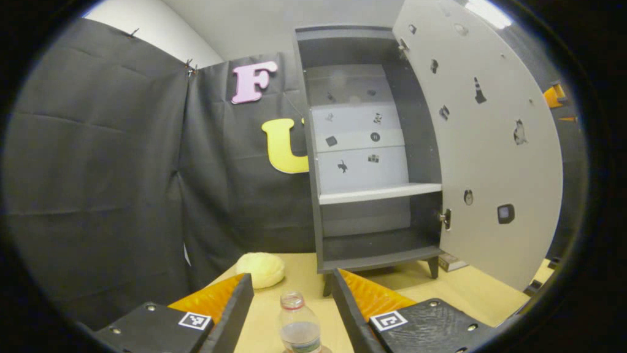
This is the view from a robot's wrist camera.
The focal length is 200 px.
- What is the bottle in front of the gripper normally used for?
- It is normally used for holding liquid, such as a drink.
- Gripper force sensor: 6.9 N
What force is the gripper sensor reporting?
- The gripper force sensor is reporting 6.9 N.
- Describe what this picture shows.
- A gripper's two fingers face a tabletop with a clear bottle, a pale yellow rounded object and an open grey cabinet, with large letters on a dark curtain behind.
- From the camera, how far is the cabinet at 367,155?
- Close to 30.7 inches.
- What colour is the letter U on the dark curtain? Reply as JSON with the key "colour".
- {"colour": "yellow"}
